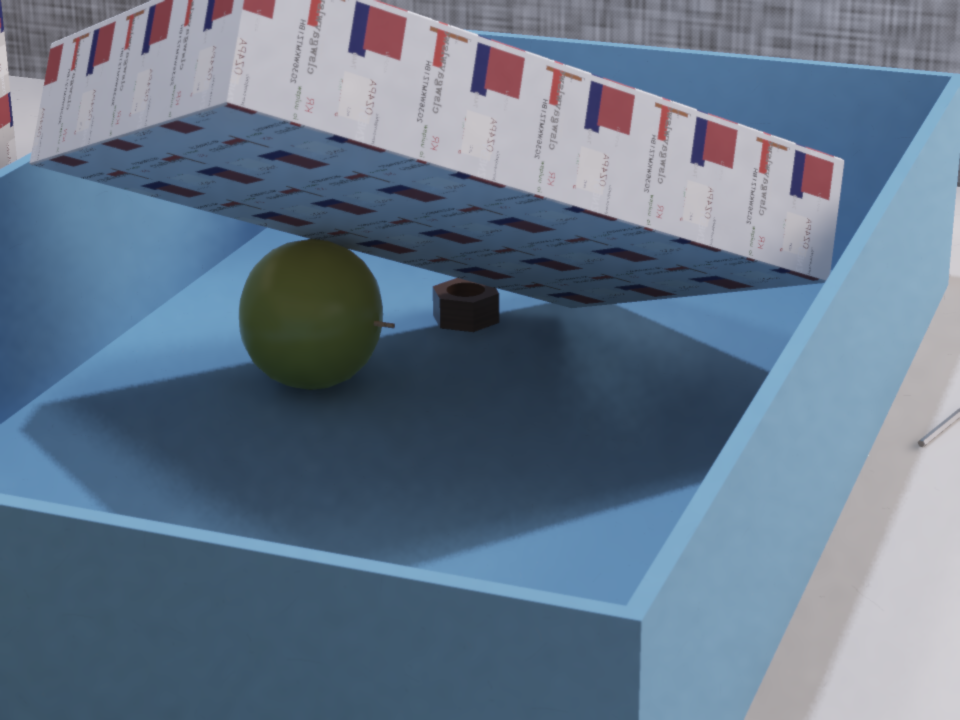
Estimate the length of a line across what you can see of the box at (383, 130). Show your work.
Physical span ≈ 36.4 cm
Edges: (54, 43), (832, 249)
Span in pixels = √((832 - 54)² + (249 - 43)²) = 805 px
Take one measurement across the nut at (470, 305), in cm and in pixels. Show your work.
Physical span ≈ 3.4 cm
Edges: (433, 305), (498, 305)
Span in pixels = 498 - 433 = 65 px
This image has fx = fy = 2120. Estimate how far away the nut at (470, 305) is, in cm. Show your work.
Depth = focal length × physical span / span in pixels = 2120 × 3.4 / 65 = 110.9 cm
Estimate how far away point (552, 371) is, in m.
1.06
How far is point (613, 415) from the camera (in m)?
1.01
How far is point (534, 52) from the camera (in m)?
1.20
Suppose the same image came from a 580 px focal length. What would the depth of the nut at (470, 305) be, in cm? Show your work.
Depth = focal length × physical span / span in pixels = 580 × 3.4 / 65 = 30.3 cm
